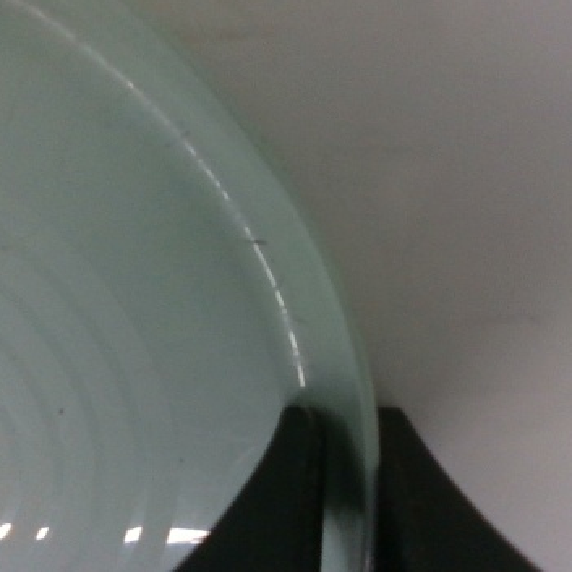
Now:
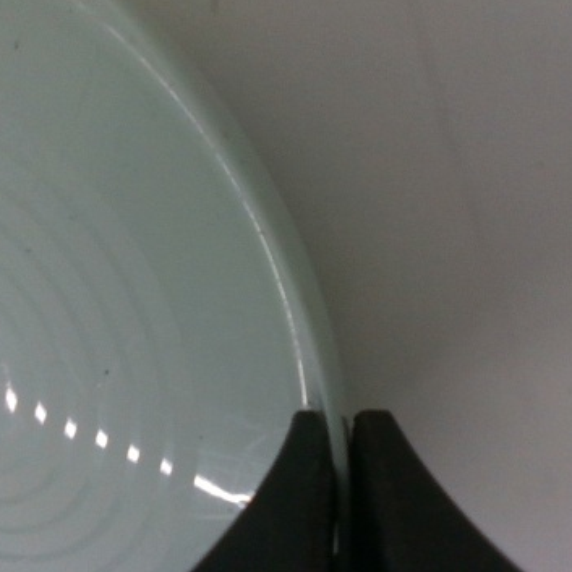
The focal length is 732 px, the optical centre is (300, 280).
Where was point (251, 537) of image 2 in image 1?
on the gripper
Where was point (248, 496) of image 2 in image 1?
on the gripper
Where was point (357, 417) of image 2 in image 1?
moved
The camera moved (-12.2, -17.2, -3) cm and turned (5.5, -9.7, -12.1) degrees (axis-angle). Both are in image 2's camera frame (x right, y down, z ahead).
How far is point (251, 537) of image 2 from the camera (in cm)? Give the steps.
In image 1: it moves with the camera, so can't triangulate
Depth ~ 8.1 cm
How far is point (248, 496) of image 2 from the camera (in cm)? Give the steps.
In image 1: it moves with the camera, so can't triangulate
Depth ~ 9.0 cm
